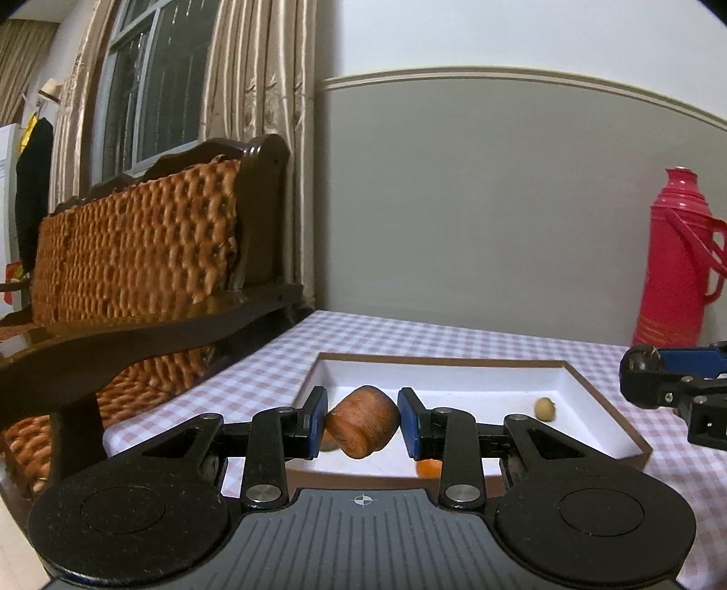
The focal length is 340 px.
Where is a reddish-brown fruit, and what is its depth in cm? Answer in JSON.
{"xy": [362, 428], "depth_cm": 12.5}
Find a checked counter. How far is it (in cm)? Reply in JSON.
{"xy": [373, 336], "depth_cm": 61.1}
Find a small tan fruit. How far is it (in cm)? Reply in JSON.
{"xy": [543, 409], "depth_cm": 32.7}
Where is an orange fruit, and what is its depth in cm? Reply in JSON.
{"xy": [428, 468], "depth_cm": 25.3}
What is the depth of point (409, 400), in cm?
12.7
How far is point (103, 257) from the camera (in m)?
0.81
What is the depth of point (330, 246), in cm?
77.6
